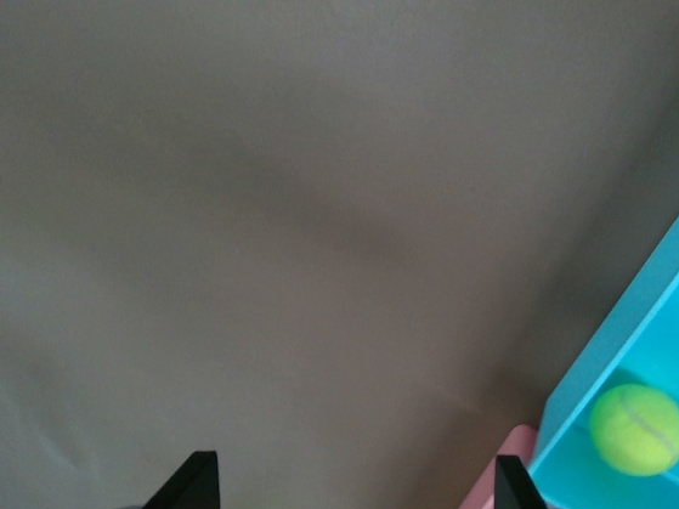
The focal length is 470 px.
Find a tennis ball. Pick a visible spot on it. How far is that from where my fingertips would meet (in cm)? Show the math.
Where the fingertips would meet: at (360, 464), depth ≈ 16.4 cm
Tennis ball: at (635, 422), depth ≈ 34.4 cm
Ahead = object depth - fingertip depth = 34.4 - 16.4 = 18.0 cm
Right of the fingertips ≈ 19.1 cm
Down from the fingertips ≈ 3.5 cm
Distance = sqrt(ahead^2 + right^2 + down^2) = sqrt(18.0^2 + 19.1^2 + 3.5^2) = 26.5 cm
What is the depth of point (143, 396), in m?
0.562
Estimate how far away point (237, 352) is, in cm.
49.7
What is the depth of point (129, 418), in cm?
58.4
